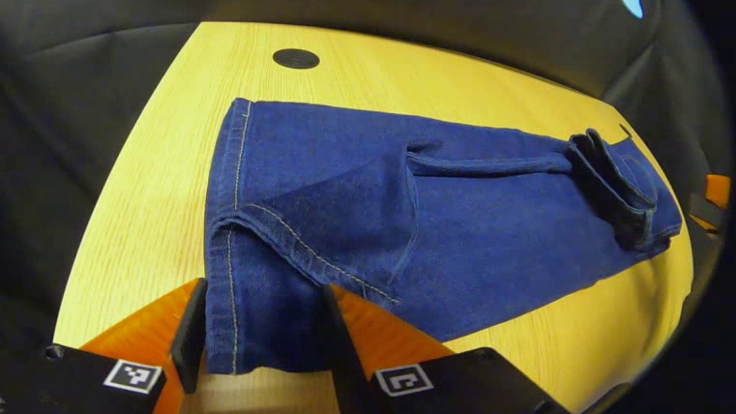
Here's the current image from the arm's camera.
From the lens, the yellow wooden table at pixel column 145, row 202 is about 15.2 cm away.
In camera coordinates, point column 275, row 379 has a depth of 12.1 cm.
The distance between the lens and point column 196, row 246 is 15.0 cm.
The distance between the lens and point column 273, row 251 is 15.1 cm.
